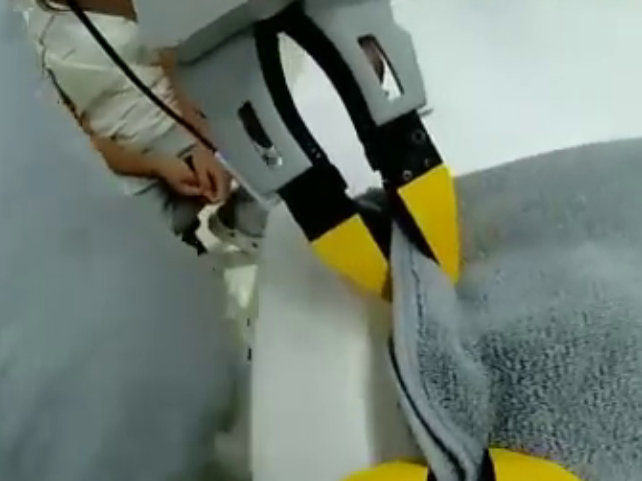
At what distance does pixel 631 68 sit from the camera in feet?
0.796

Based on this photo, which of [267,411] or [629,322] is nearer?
[629,322]

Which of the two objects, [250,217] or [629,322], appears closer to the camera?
[629,322]

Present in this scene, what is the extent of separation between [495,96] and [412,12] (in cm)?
28.6

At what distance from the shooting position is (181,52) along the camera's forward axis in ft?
0.406

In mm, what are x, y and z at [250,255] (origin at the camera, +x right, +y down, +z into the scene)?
(-206, 40, 1159)

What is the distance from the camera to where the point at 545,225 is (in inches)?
6.14

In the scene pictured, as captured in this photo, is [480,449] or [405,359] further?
[405,359]

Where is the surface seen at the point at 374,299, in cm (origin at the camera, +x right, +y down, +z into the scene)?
(2.3, 2.5, 17.2)

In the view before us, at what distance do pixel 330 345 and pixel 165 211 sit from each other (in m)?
0.721

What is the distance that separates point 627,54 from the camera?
0.262 metres

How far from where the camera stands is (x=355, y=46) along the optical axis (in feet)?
0.470

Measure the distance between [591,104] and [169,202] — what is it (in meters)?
0.772

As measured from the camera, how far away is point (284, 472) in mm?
134

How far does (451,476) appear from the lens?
9.3 cm

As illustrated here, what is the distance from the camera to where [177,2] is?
0.103 metres

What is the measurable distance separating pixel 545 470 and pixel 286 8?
17.3 cm
